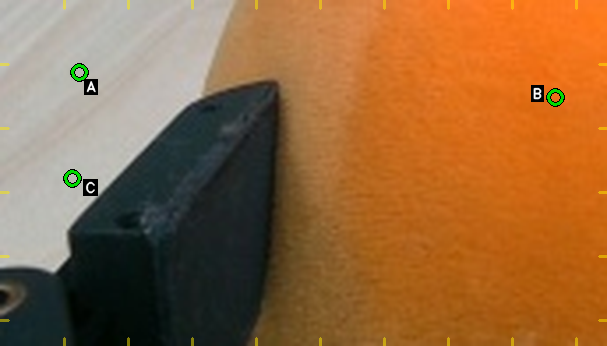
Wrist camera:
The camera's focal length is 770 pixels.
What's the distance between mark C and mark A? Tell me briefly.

Straight line: 3.6 centimeters.

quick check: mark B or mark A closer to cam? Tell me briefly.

It looks like mark B is nearer.

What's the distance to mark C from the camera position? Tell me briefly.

Depth: 20.4 centimeters.

